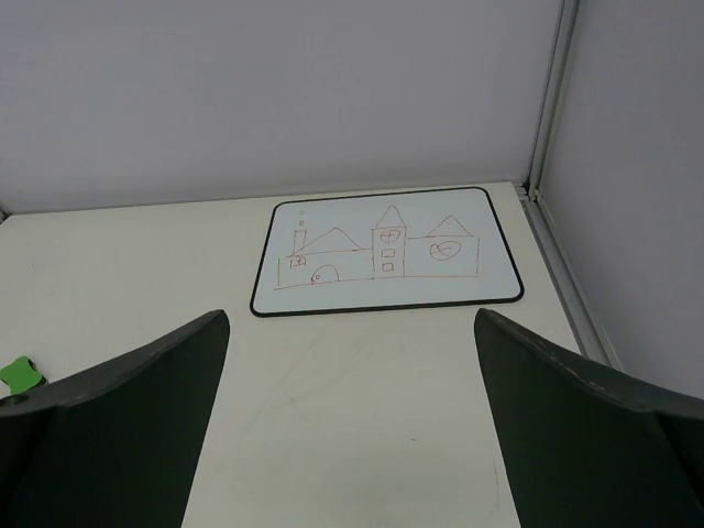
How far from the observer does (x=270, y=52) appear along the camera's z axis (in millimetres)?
721

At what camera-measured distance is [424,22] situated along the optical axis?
0.679 meters

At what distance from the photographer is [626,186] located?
20.92 inches

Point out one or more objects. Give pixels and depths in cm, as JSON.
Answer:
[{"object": "whiteboard", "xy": [387, 251], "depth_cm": 73.7}, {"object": "eraser", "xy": [19, 373], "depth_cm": 60.7}]

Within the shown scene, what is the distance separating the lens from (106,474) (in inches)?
3.06

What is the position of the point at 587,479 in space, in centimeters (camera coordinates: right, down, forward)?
(4.3, 3.9, 7.8)

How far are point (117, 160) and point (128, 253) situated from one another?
21.4 cm

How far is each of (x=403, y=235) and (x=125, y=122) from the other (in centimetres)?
57.5

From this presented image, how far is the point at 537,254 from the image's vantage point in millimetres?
689

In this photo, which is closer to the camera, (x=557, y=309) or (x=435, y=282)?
(x=557, y=309)

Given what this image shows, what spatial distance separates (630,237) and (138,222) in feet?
2.859

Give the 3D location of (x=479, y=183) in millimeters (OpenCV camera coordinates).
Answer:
(256, -176, 870)

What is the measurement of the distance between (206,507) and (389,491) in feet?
0.653

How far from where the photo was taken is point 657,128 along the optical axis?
1.535ft

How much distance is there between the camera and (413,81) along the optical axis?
743mm

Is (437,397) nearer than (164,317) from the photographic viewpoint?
Yes

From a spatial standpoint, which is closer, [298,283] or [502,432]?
[502,432]

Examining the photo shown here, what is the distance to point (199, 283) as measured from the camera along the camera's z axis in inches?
28.68
